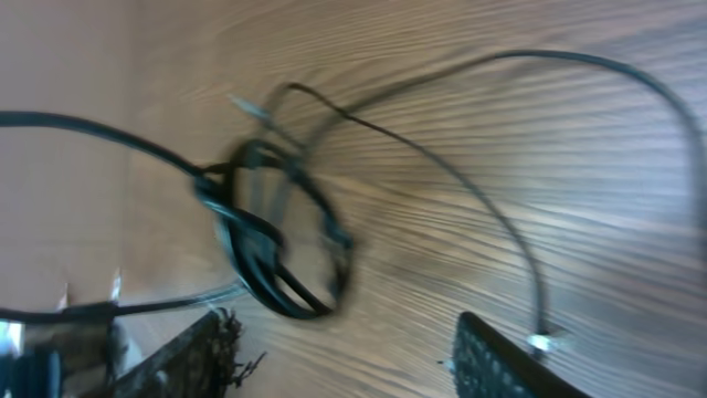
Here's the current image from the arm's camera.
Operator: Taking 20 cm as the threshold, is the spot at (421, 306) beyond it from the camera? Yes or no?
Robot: Yes.
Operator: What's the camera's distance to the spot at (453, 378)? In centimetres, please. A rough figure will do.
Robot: About 29 cm.
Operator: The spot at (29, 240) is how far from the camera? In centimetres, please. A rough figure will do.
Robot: About 75 cm.
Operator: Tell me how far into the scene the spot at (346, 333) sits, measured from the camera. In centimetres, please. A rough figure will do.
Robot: About 37 cm.
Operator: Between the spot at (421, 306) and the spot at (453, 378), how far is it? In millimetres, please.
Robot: About 60 mm.
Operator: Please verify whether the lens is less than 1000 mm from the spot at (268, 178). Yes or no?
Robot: Yes.
